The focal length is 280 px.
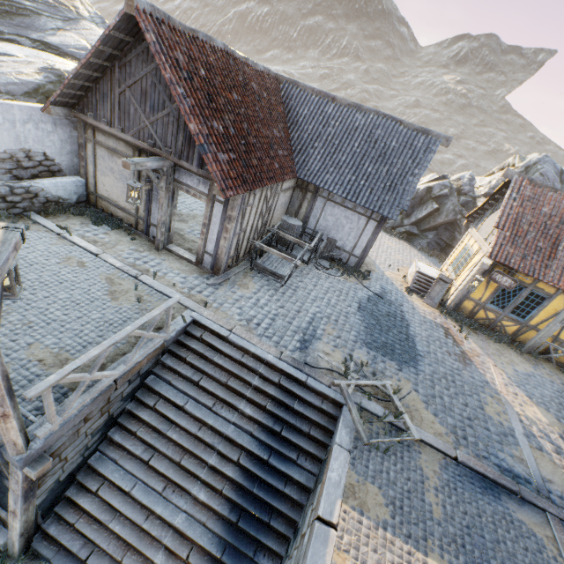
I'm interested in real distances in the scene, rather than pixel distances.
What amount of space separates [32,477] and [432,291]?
1405cm

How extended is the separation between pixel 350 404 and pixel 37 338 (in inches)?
266

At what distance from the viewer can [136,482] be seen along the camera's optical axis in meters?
6.05

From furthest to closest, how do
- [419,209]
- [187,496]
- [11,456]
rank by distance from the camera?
1. [419,209]
2. [187,496]
3. [11,456]

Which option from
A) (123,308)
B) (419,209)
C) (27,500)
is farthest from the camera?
(419,209)

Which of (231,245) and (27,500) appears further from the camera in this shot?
(231,245)

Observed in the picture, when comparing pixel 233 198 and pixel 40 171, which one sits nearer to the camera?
pixel 233 198

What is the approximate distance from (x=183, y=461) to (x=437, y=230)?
19.9m

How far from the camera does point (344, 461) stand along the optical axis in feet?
18.4

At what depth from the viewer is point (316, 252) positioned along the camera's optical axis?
41.0ft

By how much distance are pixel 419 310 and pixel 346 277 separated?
334 centimetres

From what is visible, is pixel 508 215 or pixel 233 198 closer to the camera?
pixel 233 198

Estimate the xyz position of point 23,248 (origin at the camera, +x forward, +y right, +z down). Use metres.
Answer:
(7.51, -6.89, -0.88)

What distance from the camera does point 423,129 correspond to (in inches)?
441

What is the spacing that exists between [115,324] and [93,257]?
2802 millimetres

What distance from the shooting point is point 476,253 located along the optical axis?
12.2m

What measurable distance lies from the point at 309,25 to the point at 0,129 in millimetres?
95590

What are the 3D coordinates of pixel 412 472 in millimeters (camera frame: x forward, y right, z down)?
(5902, 2739, 3993)

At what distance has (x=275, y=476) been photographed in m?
6.16

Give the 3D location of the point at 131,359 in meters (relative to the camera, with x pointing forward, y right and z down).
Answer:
(5.62, -2.99, 1.55)

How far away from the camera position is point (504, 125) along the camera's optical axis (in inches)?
2859

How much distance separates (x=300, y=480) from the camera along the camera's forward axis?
608 cm

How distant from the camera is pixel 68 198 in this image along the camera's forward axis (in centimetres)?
947
